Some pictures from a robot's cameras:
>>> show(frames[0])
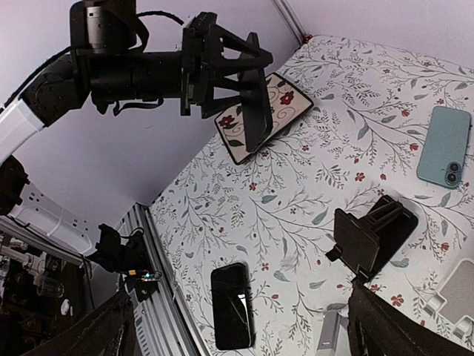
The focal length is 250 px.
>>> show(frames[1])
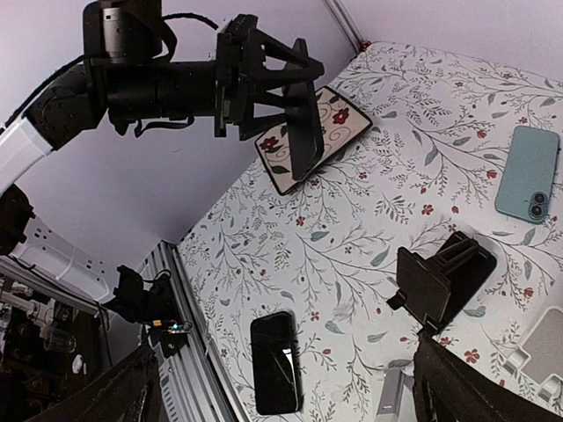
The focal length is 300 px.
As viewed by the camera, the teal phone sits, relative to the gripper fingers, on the right.
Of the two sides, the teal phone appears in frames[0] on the right.
